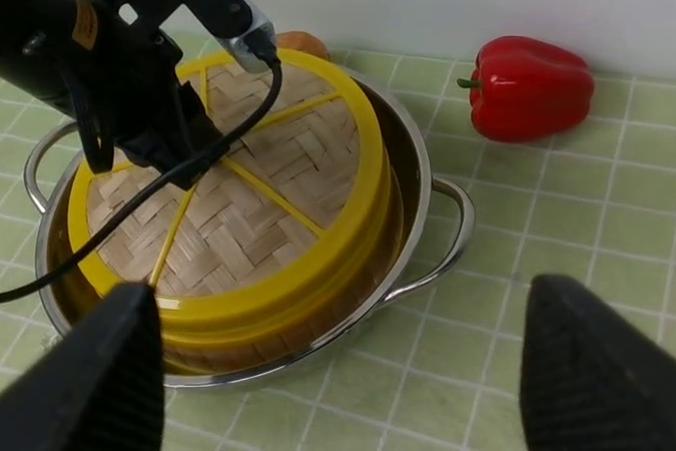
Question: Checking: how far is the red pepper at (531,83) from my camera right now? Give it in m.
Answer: The red pepper at (531,83) sits about 0.653 meters away.

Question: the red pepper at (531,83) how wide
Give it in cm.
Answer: That'd be about 8.9 centimeters.

